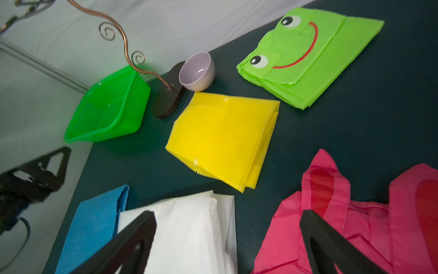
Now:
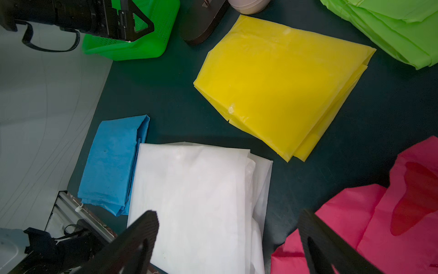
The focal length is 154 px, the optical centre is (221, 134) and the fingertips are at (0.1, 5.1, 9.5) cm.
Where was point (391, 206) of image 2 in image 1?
[308, 204]
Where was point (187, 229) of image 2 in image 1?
out of view
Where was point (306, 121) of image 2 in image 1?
[247, 157]
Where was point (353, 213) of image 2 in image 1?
[291, 218]
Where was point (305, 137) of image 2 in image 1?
[250, 169]
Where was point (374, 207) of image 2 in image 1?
[301, 208]
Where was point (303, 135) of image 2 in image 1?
[248, 168]
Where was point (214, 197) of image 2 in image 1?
[189, 241]
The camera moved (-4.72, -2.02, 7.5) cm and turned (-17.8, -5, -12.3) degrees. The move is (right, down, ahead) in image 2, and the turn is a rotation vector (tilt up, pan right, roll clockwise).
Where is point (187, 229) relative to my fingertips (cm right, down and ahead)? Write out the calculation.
In image 1: out of view, so can't triangulate
Depth ≈ 24.8 cm
Right of the camera ≈ -5.6 cm
Down from the camera ≈ 14.3 cm
From the fingertips = (right, down, depth) - fingertips = (-5.6, 14.3, 24.8) - (0.1, 5.1, 9.5) = (-5.7, 9.2, 15.3) cm
Between the fingers? no
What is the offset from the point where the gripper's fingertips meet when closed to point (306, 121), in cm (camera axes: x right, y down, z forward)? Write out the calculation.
In image 1: (247, 157)
Lens distortion: small
Corrected for the turn = (247, 157) rotated by (17.8, 5, 12.3) degrees = (261, 116)
Parallax in x = 261 - 306 = -45 px
Pixels from centre = 261 - 221 = 40 px
Depth = (focal length × move right - pixels from centre × move ahead) / parallax = (154 × (-4.72) - 40 × 7.5) / (-45) = (-726.88 - 300) / (-45) = -1026.88 / (-45) = 22.8 cm
Right of the camera = (x - centre x) × depth / focal length = (306 - 221) × 22.8 / 154 = 12.6 cm
Down from the camera = (y - centre y) × depth / focal length = (121 - 134) × 22.8 / 154 = -1.9 cm
From the fingertips = (right, down, depth) - fingertips = (12.6, -1.9, 22.8) - (0.1, 5.1, 9.5) = (12.5, -7.0, 13.3) cm
Between the fingers? no
